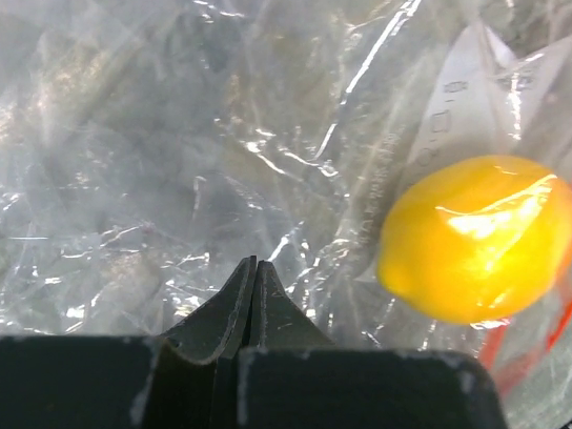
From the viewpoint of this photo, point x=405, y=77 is 181 millimeters away.
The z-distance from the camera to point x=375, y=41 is 172 millimeters.
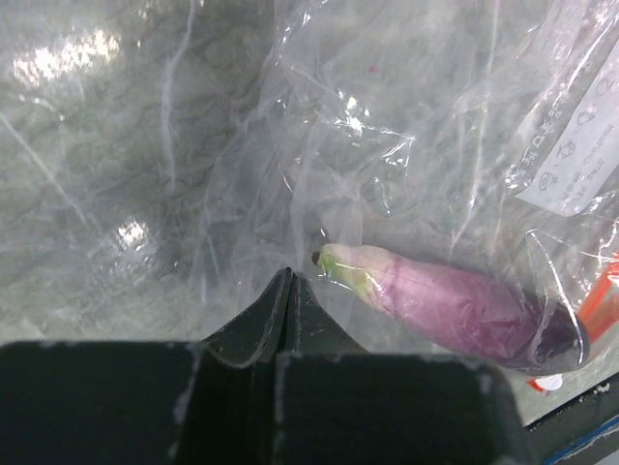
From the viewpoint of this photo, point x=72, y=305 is 152 millimeters away.
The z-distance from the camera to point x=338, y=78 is 149 millimeters.
